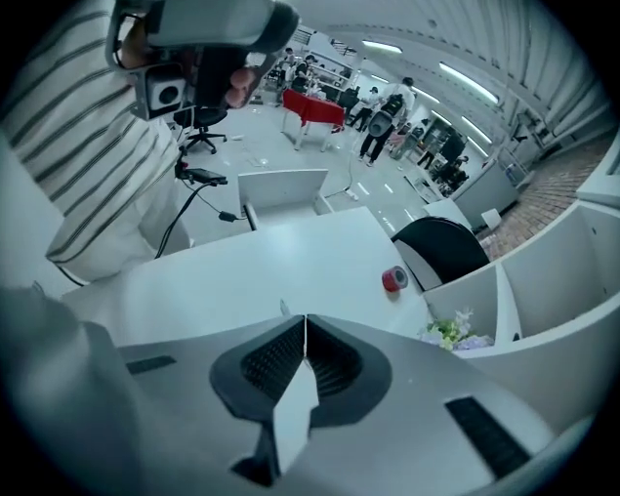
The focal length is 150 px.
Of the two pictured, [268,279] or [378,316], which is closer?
[268,279]

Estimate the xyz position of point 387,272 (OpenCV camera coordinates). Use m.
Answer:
(0.213, 0.070, 0.377)

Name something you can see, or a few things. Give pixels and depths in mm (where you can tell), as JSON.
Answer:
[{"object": "tape roll", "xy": [393, 280], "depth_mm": 351}, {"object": "flowers", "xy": [447, 328]}]

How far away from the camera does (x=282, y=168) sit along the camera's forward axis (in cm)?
165.1

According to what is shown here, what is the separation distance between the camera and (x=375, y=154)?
2558mm

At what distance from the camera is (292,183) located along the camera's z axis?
578 millimetres

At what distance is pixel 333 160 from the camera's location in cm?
216.2

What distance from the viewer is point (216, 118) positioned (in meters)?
1.054

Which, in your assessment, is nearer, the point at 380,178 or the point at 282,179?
the point at 282,179

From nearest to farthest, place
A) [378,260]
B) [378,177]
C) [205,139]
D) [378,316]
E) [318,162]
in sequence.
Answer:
[378,316] < [378,260] < [205,139] < [318,162] < [378,177]

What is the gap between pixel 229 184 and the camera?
128.2cm

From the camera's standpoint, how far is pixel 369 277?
378mm

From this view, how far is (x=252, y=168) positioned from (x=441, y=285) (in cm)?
185.9

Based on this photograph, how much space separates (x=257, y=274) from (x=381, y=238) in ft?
1.318

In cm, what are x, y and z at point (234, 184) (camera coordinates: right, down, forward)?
(-75.6, -64.1, 130.3)

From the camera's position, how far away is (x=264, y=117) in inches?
89.67

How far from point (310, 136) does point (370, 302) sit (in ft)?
10.061

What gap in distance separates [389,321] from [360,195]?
189.2cm
